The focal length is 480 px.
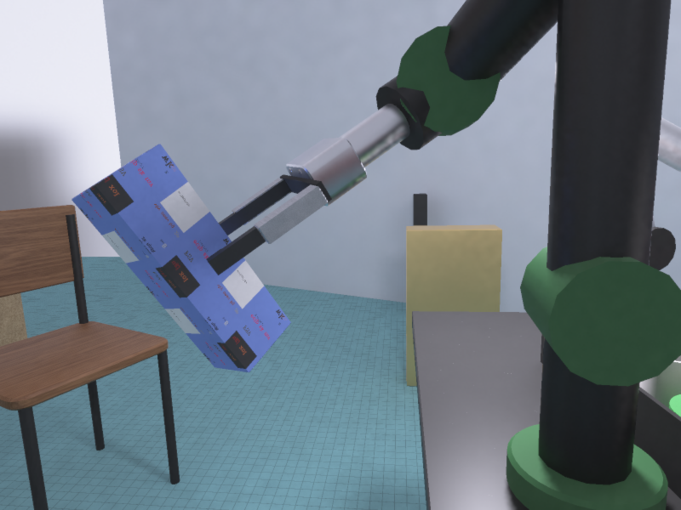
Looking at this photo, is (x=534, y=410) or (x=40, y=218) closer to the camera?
(x=534, y=410)

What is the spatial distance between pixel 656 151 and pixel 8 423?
2.266 metres

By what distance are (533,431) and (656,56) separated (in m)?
0.377

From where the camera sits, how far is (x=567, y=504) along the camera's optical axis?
41.9 centimetres

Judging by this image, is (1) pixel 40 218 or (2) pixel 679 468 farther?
(1) pixel 40 218

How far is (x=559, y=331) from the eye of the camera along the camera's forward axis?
1.305 ft

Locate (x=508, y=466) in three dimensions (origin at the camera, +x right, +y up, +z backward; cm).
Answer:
(16.8, -21.2, -48.4)

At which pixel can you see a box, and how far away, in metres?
(177, 256), 0.450 metres

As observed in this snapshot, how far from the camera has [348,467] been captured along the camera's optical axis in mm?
1547

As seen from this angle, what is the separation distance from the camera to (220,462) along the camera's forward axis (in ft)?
5.211

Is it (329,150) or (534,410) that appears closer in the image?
(329,150)

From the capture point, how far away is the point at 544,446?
1.532 feet

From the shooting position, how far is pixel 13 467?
159.3 centimetres

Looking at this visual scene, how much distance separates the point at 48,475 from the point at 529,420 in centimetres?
158.3

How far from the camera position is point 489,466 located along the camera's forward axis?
521 millimetres

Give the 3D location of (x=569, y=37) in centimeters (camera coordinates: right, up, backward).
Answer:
(18.6, 17.7, -39.3)

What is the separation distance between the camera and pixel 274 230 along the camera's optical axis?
0.446 metres

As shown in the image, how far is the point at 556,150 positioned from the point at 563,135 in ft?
0.051
